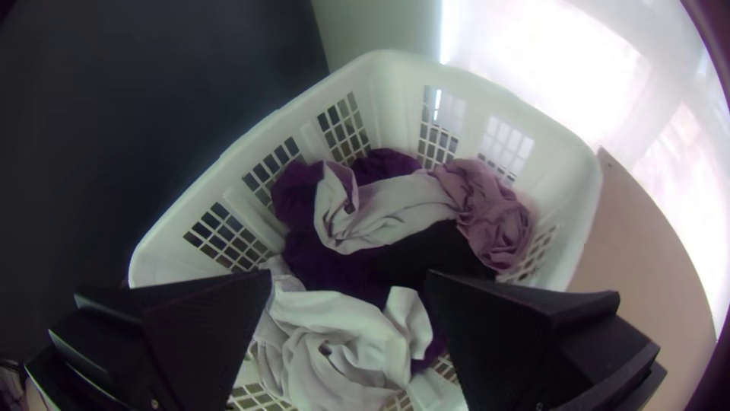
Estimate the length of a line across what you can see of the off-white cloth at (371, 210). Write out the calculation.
Real span ≈ 20.5 cm
Endpoints: (315, 206), (454, 218)
Span in the image = √((454 − 315)² + (218 − 206)²) = 140 px
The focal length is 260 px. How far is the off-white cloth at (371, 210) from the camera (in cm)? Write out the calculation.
Depth = focal length × real span ÷ span in the image = 260 × 20.5 ÷ 140 = 38.1 cm
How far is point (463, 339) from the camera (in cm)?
7.7
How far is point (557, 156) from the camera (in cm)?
26.1
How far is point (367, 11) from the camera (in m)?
0.627
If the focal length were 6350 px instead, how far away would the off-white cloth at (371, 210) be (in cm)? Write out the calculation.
Depth = focal length × real span ÷ span in the image = 6350 × 20.5 ÷ 140 = 929.8 cm
